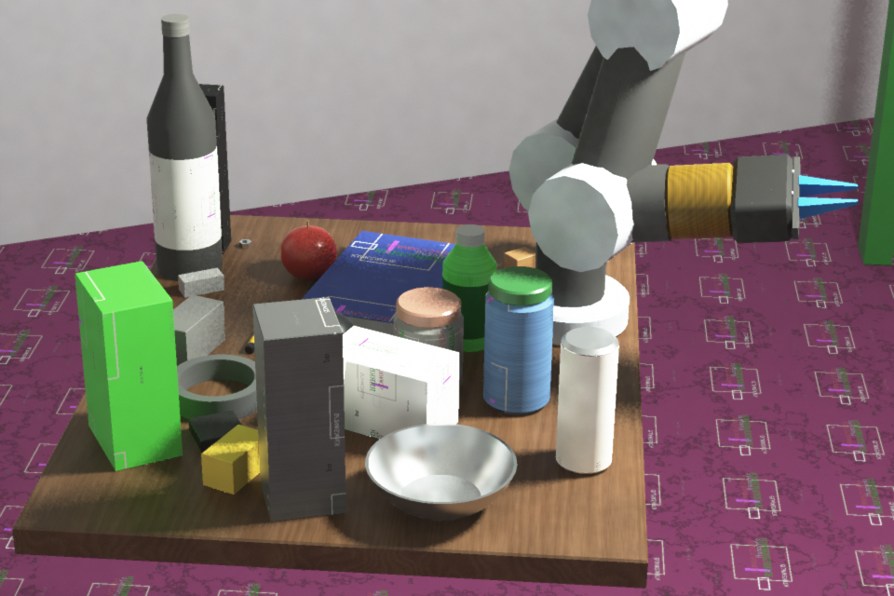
Q1. I'm trying to figure out if the surface at (x=418, y=37) or the surface at (x=769, y=579) is closer to the camera. Which?
A1. The surface at (x=769, y=579)

Q2. Estimate, in the real 3D scene, the distance from the surface at (x=769, y=579) to the surface at (x=388, y=396). (in meters)
A2. 1.57 meters

Q3. What's the depth of the surface at (x=388, y=396) in this frame? (in meters)
A3. 1.68 meters

Q4. Please tell me whether the jar located at (x=518, y=340) or the surface at (x=710, y=94) is farther from the camera.
A4. The surface at (x=710, y=94)

Q5. Along the camera's optical axis, how much farther is the block located at (x=197, y=327) than the surface at (x=390, y=550)? (in meters)
A5. 0.28 meters

Q6. How far away does the plug located at (x=211, y=427) sit from the point where this was shot? (in meters)
A6. 1.70 meters

Q7. is the surface at (x=686, y=325) closer than 5.9 meters to the camera
A7. Yes

